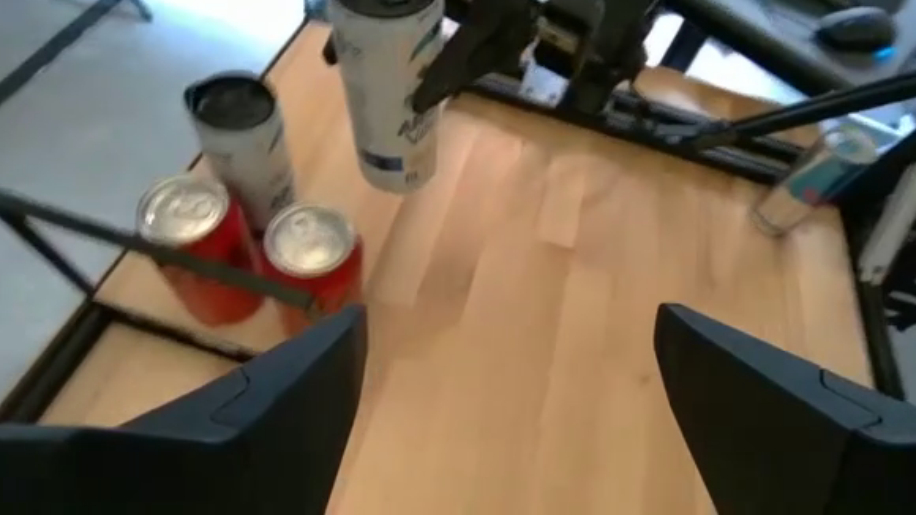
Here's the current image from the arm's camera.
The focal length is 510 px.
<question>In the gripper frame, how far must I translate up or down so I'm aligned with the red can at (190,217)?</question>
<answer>Down by 4.1 centimeters.</answer>
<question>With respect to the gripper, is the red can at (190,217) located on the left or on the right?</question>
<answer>Left.</answer>
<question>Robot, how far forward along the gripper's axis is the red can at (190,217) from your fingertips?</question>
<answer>~20.3 centimeters.</answer>
